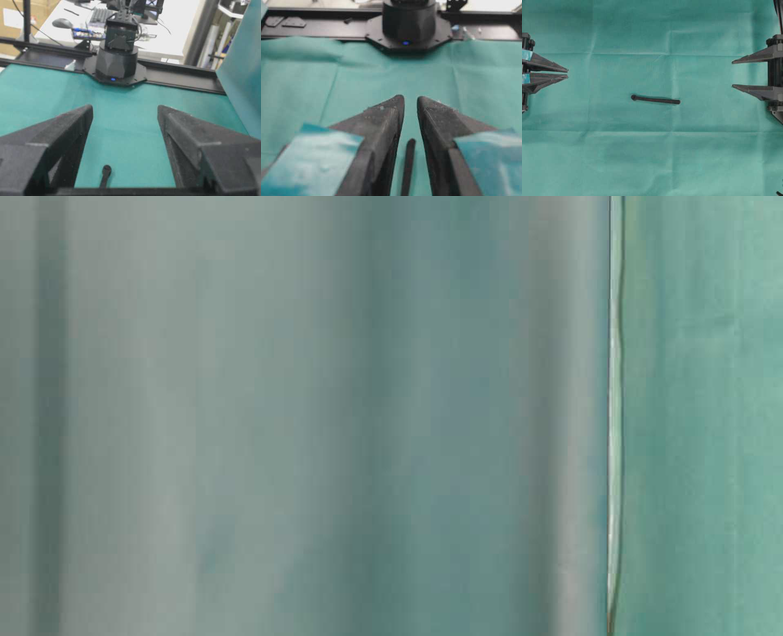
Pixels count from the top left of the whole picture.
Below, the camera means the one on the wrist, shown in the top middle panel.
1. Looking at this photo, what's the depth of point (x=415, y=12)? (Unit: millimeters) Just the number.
701
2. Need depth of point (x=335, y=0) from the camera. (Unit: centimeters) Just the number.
257.3
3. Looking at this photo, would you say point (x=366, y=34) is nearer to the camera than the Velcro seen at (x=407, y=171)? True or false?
False
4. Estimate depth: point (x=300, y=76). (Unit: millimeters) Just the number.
670
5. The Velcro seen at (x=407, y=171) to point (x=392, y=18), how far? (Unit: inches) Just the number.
14.7
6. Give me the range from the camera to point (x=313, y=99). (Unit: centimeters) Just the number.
60.8
